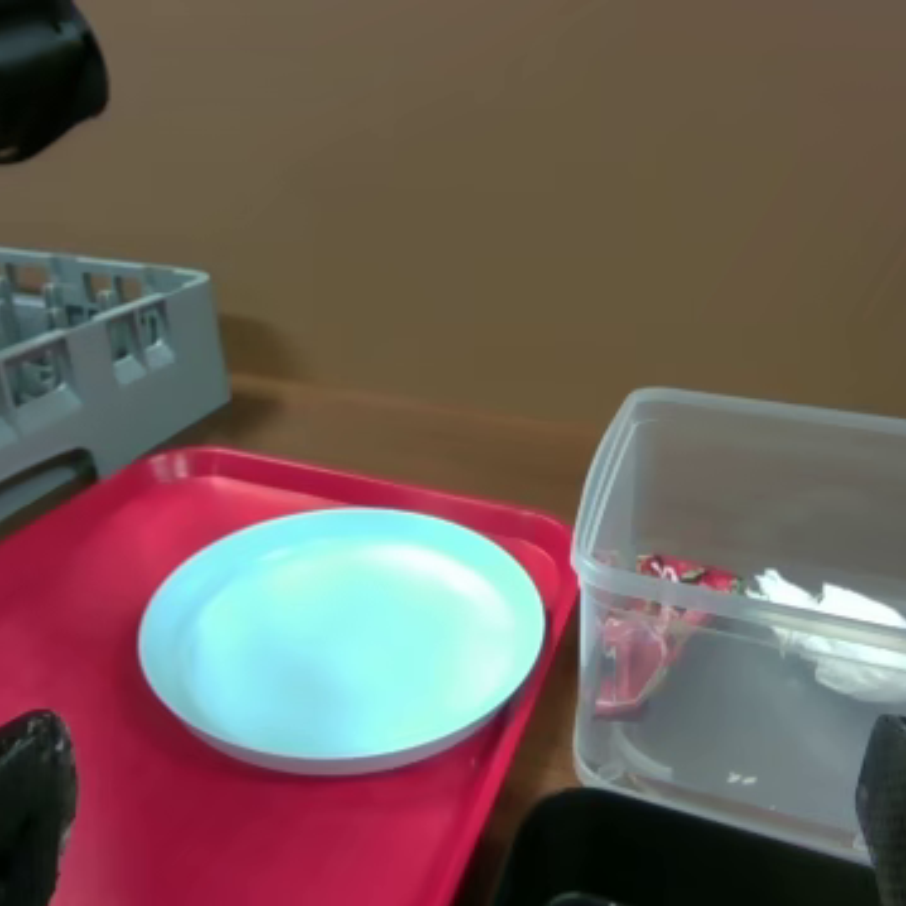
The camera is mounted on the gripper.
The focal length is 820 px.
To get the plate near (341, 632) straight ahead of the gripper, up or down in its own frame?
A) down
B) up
A

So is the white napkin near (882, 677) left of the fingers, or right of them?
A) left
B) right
B

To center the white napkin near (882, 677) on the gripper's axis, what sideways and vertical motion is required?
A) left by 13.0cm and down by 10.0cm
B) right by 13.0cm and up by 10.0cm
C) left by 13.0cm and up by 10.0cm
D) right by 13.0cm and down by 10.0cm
D

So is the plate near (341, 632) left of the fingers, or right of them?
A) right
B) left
B

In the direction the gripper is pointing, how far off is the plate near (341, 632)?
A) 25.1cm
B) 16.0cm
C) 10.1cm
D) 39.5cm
A

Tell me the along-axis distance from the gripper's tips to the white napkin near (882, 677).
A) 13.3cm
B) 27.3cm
A

